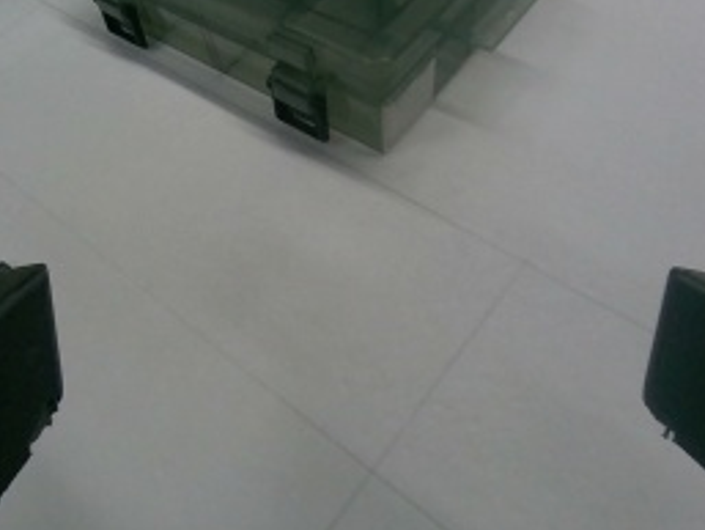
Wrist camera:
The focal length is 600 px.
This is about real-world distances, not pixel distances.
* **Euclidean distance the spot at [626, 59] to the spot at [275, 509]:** 0.234m
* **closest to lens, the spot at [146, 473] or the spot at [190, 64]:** The spot at [146, 473]
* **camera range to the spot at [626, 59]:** 0.269m
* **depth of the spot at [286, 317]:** 0.221m
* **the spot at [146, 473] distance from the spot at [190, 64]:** 0.195m
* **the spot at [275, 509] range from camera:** 0.189m
